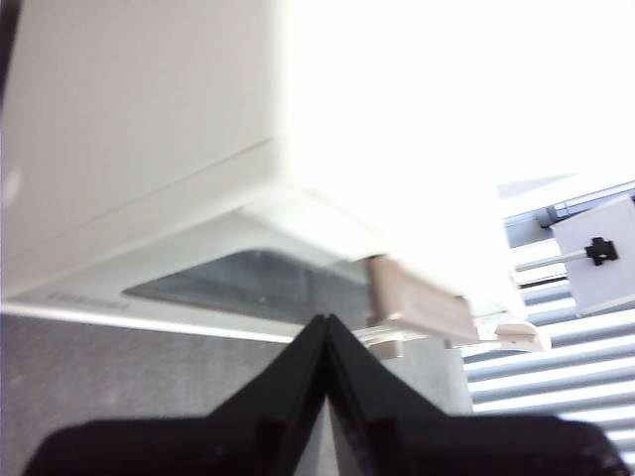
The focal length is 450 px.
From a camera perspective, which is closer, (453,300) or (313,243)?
(313,243)

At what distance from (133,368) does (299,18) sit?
0.244 m

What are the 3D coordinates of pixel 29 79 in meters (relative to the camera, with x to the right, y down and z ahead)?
(-0.141, -0.076, 0.215)

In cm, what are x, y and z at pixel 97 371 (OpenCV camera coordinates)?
(-13.7, 8.0, 27.2)

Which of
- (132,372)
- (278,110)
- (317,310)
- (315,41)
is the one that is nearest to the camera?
(278,110)

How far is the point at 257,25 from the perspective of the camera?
0.137 metres

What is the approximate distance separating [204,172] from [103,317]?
15.3 centimetres

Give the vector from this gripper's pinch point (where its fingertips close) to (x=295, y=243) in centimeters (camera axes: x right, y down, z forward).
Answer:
(-1.2, -2.8, 4.7)

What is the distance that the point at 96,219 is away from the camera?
15.4cm

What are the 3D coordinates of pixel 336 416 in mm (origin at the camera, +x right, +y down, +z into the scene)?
(3, 41, 104)

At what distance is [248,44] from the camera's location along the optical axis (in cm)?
13.6

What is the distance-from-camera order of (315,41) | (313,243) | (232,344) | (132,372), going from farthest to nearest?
(232,344)
(132,372)
(313,243)
(315,41)

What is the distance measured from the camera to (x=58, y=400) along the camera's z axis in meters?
0.248

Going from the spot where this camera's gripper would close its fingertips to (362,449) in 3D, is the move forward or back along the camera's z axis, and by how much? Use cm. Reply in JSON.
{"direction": "back", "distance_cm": 4.9}

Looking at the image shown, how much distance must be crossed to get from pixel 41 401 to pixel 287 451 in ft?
0.746

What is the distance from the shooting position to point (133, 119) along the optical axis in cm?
15.6

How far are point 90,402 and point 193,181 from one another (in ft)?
0.647

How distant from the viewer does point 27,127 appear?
0.201 metres

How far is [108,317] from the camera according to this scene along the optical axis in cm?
24.5

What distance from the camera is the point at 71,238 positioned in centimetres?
16.1

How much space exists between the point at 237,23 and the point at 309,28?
0.024 m

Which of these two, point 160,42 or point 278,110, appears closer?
point 278,110

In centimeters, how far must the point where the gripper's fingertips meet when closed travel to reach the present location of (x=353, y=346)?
1.8

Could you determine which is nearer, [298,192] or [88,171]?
[298,192]

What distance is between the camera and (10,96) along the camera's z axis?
22.2 cm

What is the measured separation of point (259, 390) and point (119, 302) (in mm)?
157

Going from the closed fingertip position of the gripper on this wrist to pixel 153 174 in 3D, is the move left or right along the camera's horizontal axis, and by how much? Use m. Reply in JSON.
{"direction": "left", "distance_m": 0.055}
